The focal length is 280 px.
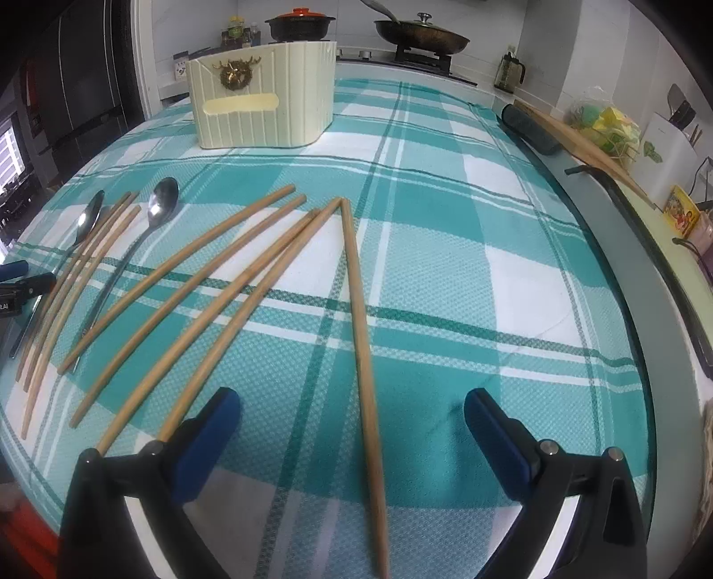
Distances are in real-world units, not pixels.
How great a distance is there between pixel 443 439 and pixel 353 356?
2.35 inches

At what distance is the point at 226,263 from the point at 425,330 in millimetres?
128

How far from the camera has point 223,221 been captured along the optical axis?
185 mm

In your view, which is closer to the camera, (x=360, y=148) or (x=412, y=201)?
(x=412, y=201)

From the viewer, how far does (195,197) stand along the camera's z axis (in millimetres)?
203

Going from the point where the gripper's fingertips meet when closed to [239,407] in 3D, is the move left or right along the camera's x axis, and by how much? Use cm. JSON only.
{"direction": "left", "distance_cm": 5.2}

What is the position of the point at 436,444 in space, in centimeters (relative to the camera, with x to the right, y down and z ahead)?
(3.8, 6.2, 10.9)

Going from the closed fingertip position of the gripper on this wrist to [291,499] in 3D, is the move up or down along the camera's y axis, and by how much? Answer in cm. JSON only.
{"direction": "down", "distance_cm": 4.3}

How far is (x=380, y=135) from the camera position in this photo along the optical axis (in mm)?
294

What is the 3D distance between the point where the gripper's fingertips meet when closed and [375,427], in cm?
2.5

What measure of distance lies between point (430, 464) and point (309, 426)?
57 millimetres

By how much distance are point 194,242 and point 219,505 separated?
6.35 inches

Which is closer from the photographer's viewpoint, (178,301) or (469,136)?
(178,301)

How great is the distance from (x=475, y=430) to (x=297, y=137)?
30.3 centimetres

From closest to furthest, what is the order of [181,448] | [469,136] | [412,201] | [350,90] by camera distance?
[181,448], [412,201], [469,136], [350,90]

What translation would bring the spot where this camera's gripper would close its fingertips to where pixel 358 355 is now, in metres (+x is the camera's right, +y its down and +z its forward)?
(0.002, -0.013, 0.002)

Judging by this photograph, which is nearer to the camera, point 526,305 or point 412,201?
point 526,305

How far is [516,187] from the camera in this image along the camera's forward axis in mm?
256

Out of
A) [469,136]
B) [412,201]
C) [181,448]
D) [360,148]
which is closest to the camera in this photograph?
[181,448]

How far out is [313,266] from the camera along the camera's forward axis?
0.163 meters

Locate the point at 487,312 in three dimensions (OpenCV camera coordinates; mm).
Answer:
(82, 3, 152)

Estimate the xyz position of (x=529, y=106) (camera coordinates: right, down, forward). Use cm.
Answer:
(36.6, -41.6, 35.5)

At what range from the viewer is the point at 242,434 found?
106mm

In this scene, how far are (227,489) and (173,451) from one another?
0.045 meters

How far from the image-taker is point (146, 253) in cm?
16.3

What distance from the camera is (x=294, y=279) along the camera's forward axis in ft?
0.515

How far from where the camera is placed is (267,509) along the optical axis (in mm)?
88
